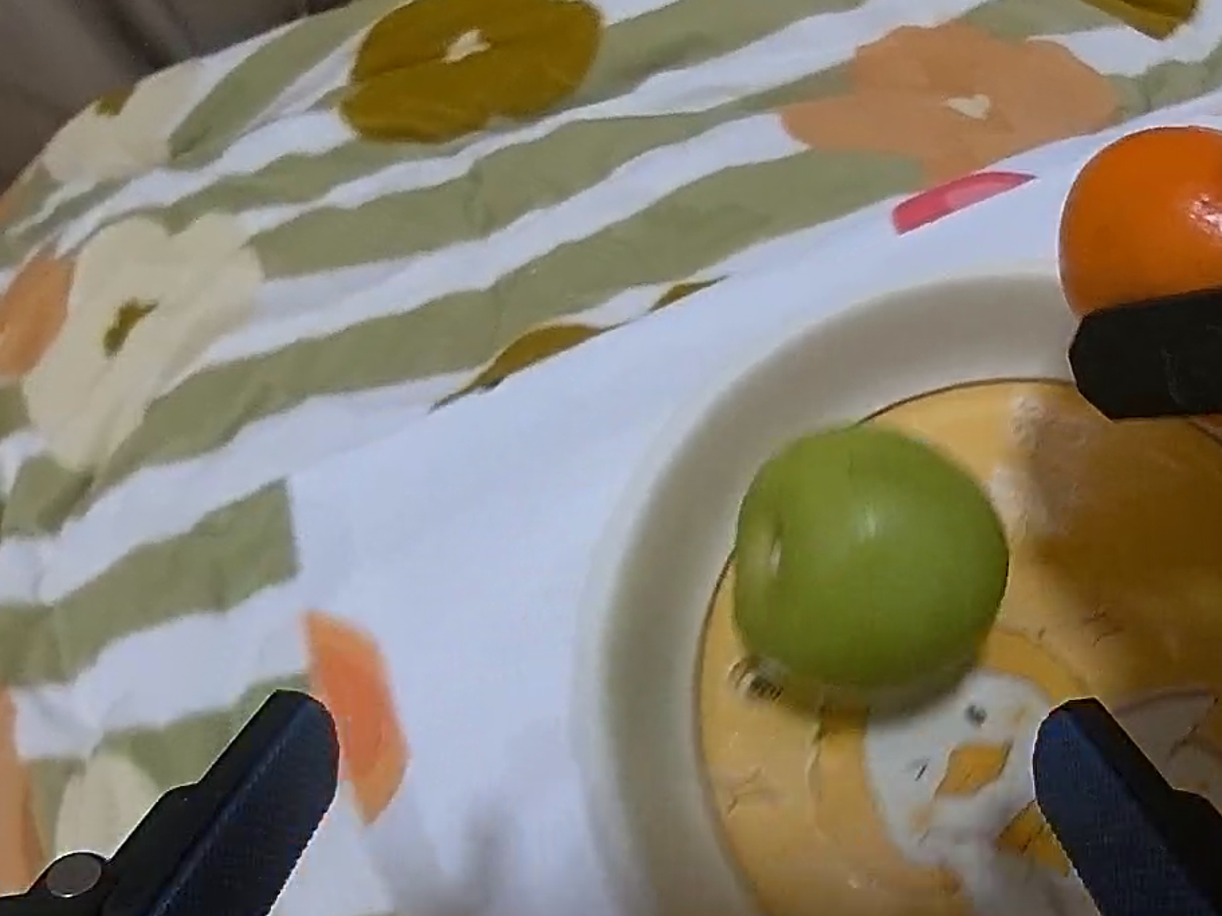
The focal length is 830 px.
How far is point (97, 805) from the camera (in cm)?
36.7
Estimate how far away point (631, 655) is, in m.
0.16
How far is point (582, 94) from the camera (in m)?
0.66
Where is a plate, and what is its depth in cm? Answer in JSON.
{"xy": [863, 899], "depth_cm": 14.3}
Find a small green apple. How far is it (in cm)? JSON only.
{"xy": [869, 554], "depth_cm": 14.0}
